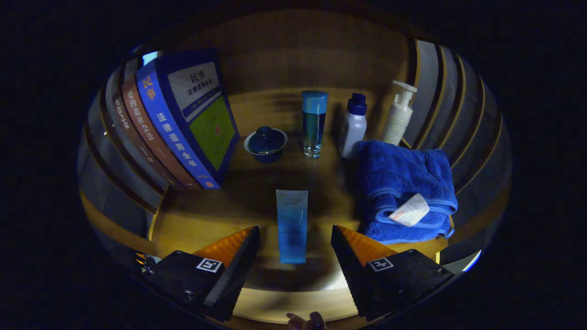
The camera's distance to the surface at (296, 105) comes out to 27.7 centimetres.
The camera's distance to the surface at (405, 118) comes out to 21.0 centimetres.
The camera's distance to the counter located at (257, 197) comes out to 22.8 centimetres.
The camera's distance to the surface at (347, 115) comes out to 22.5 centimetres.
